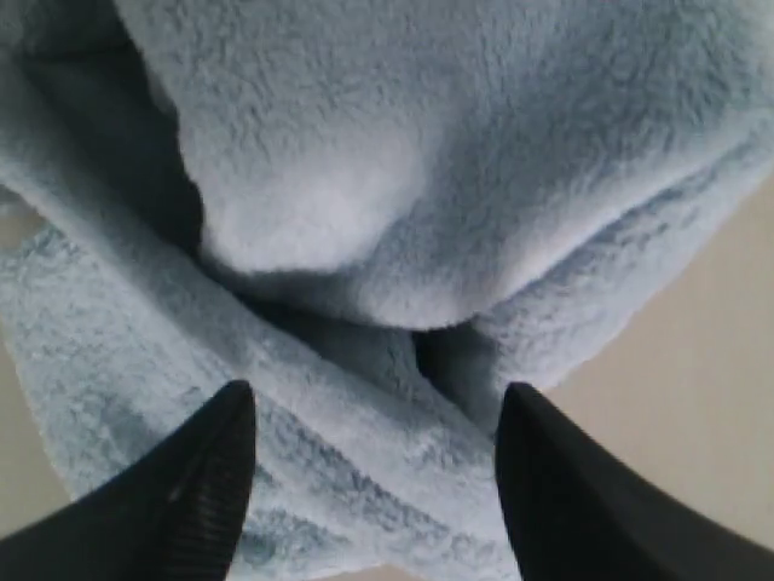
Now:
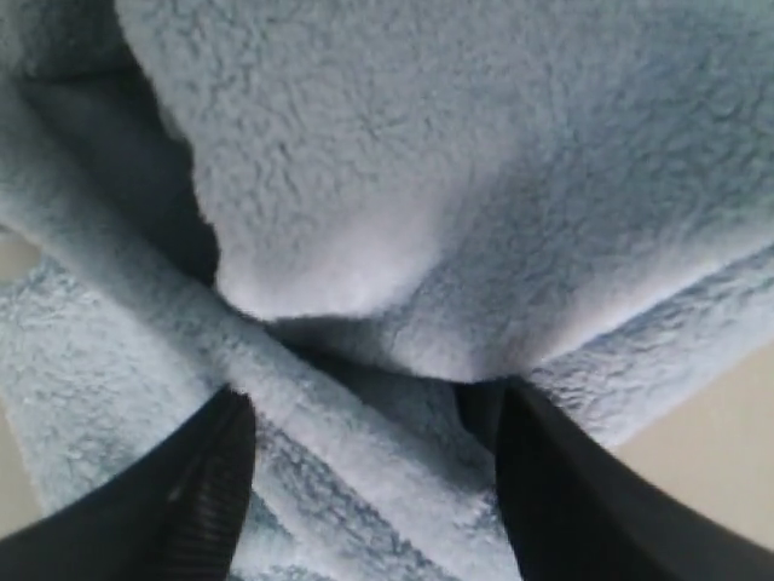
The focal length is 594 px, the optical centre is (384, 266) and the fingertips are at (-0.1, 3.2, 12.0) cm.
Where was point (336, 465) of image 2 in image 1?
[301, 414]
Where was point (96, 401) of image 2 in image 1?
[96, 358]
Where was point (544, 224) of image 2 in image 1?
[482, 183]
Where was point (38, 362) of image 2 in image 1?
[44, 320]
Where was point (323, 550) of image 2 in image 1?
[294, 488]
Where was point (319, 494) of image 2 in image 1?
[288, 440]
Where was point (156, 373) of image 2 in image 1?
[149, 332]
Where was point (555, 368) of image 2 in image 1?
[495, 314]
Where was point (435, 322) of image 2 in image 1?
[392, 275]
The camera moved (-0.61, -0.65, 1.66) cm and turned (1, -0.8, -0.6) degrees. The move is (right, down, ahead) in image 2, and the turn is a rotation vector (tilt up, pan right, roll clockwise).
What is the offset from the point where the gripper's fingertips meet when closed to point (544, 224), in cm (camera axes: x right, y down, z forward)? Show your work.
In image 1: (482, 183)
Lens distortion: small
With the camera's turn undone = (482, 183) rotated by (-1, 0.8, 0.6) degrees = (491, 194)
Disparity in x = 491 − 544 = -53 px
Pixels from centre = 491 − 384 = 107 px
Depth = (focal length × move right − pixels from centre × move ahead) ÷ disparity = (594 × (-0.61) − 107 × 1.66) ÷ (-53) = (-362.34 − 177.62) ÷ (-53) = -539.96 ÷ (-53) = 10.2 cm
Right of the camera = (x − centre x) × depth ÷ focal length = (544 − 384) × 10.2 ÷ 594 = 2.7 cm
Down from the camera = (y − centre y) × depth ÷ focal length = (224 − 266) × 10.2 ÷ 594 = -0.7 cm
From the fingertips = (right, down, depth) − fingertips = (2.7, -0.7, 10.2) − (-0.1, 3.2, 12.0) = (2.8, -3.9, -1.8) cm
Is that point where the fingertips would close? no
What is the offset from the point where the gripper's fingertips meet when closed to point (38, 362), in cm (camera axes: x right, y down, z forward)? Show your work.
In image 1: (44, 320)
Lens distortion: small
With the camera's turn undone = (44, 320) rotated by (-1, 0.8, 0.6) degrees = (54, 327)
Disparity in y = 327 − 362 = -35 px
Pixels from centre = 327 − 266 = 61 px
Depth = (focal length × move down − pixels from centre × move ahead) ÷ disparity = (594 × (-0.65) − 61 × 1.66) ÷ (-35) = (-386.1 − 101.26) ÷ (-35) = -487.36 ÷ (-35) = 13.9 cm
Right of the camera = (x − centre x) × depth ÷ focal length = (38 − 384) × 13.9 ÷ 594 = -8.1 cm
Down from the camera = (y − centre y) × depth ÷ focal length = (362 − 266) × 13.9 ÷ 594 = 2.2 cm
From the fingertips = (right, down, depth) − fingertips = (-8.1, 2.2, 13.9) − (-0.1, 3.2, 12.0) = (-8.0, -1.0, 1.9) cm
Is that point where the fingertips would close? no
